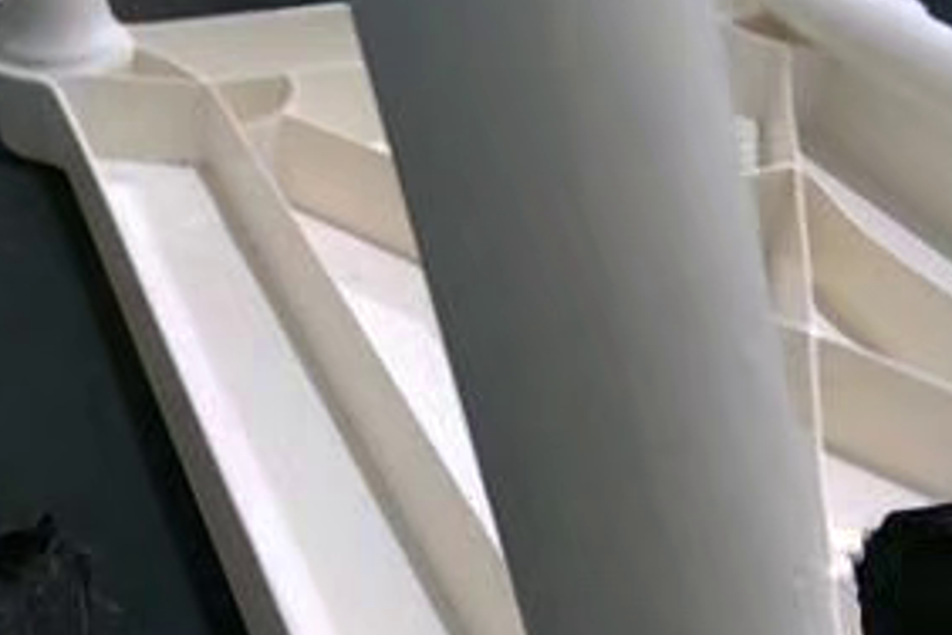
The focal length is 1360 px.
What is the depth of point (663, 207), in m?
0.123
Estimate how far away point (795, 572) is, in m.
0.139
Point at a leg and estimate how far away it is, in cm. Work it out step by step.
Pixel: (599, 413)
Edge pixels: (484, 474), (791, 397)
Size in pixels = √((791 − 484)² + (474 − 397)²) = 317 px
Physical size ≈ 3.2 cm
Distance = focal length × physical size / size in pixels = 1360 × 3.2 / 317 = 13.7 cm
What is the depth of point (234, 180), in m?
0.452
